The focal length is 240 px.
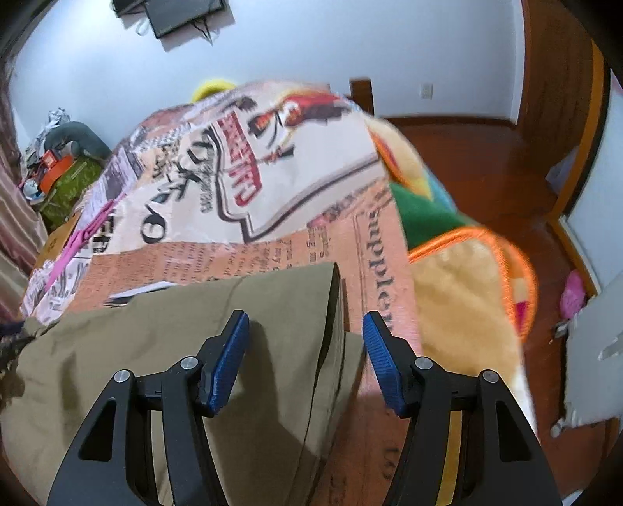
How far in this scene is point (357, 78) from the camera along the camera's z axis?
0.605 metres

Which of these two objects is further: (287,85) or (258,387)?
(287,85)

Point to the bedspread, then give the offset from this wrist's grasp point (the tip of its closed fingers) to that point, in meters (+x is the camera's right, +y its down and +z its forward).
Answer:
[373,249], offset (0.049, -0.043, 0.038)

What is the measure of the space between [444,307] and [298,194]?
6.24 inches

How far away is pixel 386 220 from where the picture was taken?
17.2 centimetres

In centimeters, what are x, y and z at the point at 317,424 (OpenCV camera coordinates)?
(0.6, 8.3, 10.0)

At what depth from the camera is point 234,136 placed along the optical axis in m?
0.342

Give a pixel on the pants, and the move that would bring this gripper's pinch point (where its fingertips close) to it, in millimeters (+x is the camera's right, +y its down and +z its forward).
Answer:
[195,342], offset (-66, 14, -2)

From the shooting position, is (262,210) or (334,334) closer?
(334,334)

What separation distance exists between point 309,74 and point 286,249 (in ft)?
4.376

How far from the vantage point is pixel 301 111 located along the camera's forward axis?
0.275m

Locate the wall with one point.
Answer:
[285,42]

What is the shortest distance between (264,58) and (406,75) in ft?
2.771

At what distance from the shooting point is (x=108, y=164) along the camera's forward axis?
507mm

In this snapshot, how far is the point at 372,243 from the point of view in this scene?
0.169 metres

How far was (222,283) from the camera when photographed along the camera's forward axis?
15.2 centimetres

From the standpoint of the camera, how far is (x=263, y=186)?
25.0 centimetres

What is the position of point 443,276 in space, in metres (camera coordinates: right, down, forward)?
(0.092, 0.012, 0.139)

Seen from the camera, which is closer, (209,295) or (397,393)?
(397,393)

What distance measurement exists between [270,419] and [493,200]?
1243 millimetres
